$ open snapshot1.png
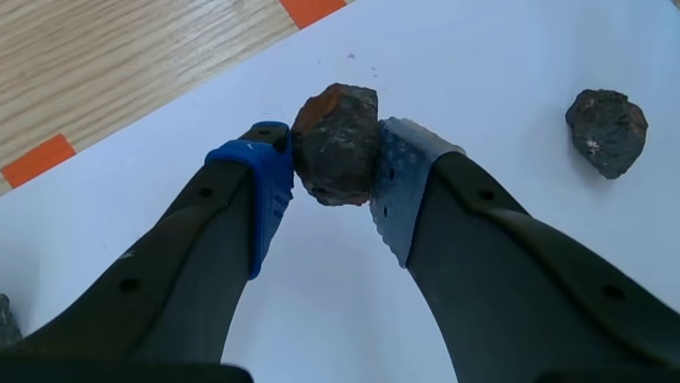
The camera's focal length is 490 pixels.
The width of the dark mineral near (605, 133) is 1 inch.
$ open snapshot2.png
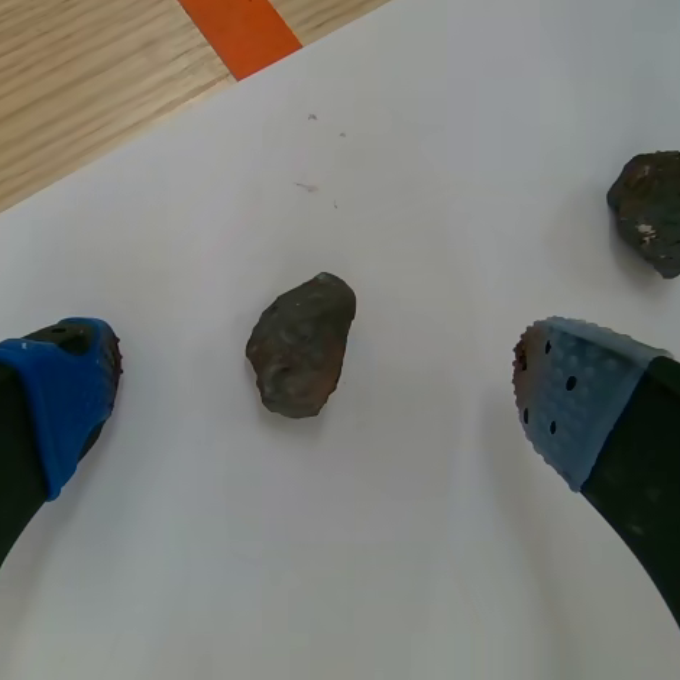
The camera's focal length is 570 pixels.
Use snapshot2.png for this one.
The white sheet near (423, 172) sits 5 inches from the camera.
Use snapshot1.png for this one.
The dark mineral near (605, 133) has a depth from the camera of 6 inches.
